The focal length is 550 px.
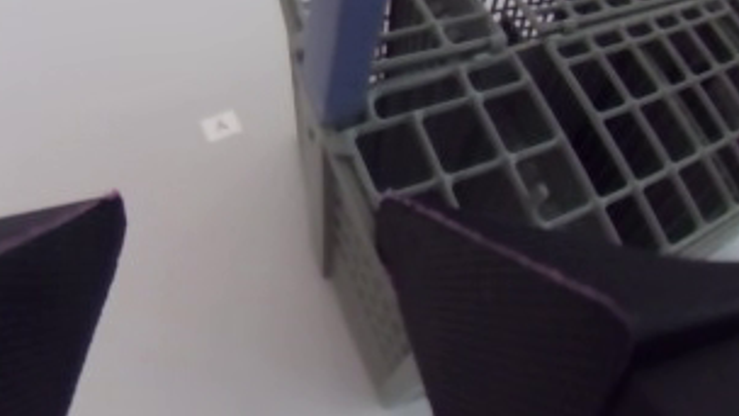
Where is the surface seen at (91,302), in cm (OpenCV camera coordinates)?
(-4.7, 1.9, 8.7)

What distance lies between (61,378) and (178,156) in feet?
0.645

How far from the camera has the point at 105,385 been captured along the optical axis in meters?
0.209

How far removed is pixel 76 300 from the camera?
0.263ft

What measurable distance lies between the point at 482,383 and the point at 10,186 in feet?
0.857

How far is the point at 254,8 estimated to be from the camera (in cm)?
30.8

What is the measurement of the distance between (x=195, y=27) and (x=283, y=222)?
136 millimetres

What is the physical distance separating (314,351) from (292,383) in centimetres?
1.6

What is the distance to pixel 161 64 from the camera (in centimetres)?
28.4

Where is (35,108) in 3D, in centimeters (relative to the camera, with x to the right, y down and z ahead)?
(-18.6, -5.0, 26.5)

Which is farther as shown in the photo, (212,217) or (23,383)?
(212,217)

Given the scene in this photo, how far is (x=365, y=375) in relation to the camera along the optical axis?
22.3 cm

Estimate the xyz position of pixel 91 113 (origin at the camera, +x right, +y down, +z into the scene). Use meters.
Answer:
(-0.149, -0.047, 0.267)

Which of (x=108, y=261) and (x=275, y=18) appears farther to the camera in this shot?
(x=275, y=18)

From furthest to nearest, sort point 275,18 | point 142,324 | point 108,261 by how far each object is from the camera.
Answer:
point 275,18
point 142,324
point 108,261

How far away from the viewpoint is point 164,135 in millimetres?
265

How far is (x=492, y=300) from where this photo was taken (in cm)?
7.5

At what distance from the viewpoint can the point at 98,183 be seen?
250 millimetres

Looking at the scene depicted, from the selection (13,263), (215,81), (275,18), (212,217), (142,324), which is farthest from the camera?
(275,18)

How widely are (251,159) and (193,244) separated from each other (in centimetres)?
5.2

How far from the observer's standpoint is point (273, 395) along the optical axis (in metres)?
0.216

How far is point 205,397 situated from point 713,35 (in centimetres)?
23.5

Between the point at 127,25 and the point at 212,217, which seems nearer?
the point at 212,217
